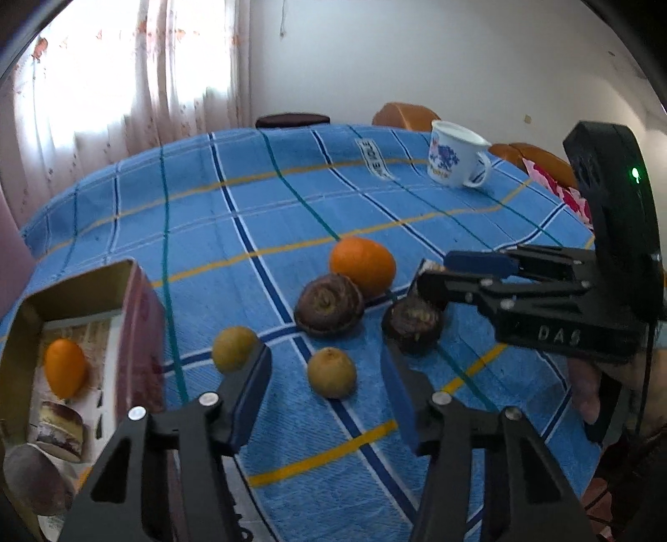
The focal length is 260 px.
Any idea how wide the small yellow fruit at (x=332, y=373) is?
1.0 inches.
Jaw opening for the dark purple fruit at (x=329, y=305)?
1.7 inches.
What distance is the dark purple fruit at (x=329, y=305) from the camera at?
5.7 inches.
